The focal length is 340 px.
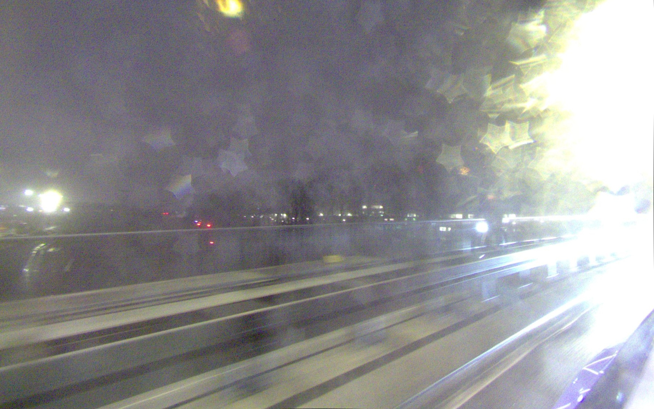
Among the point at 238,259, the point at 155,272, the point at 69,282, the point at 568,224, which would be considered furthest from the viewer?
the point at 238,259

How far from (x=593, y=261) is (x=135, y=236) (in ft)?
31.8

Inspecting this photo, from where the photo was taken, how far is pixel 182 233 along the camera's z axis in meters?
4.81

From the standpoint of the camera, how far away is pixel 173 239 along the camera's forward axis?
4.71 metres

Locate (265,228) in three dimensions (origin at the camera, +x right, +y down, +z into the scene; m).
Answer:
(-0.96, 0.45, 5.74)

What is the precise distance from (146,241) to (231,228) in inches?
47.9

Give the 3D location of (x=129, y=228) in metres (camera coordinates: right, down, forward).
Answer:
(-2.53, 0.35, 4.44)

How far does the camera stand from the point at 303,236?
645 centimetres

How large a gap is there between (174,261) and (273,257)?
20.0 meters

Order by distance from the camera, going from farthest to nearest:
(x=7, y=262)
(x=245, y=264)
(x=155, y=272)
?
1. (x=245, y=264)
2. (x=155, y=272)
3. (x=7, y=262)

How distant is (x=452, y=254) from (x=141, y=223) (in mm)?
7828

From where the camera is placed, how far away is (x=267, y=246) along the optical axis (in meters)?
5.76

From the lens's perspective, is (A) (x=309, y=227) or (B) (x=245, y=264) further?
(B) (x=245, y=264)

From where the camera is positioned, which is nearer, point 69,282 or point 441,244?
point 441,244

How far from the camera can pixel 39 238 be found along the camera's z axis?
3842 millimetres

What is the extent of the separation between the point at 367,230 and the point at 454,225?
3.45 m

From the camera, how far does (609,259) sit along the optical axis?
861cm

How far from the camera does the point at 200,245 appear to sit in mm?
5071

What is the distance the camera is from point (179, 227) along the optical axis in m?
4.83

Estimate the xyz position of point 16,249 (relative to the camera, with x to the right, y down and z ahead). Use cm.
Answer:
(-335, 52, 371)

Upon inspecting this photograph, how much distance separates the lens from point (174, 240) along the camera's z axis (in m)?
4.77

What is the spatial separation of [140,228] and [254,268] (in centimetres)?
5791
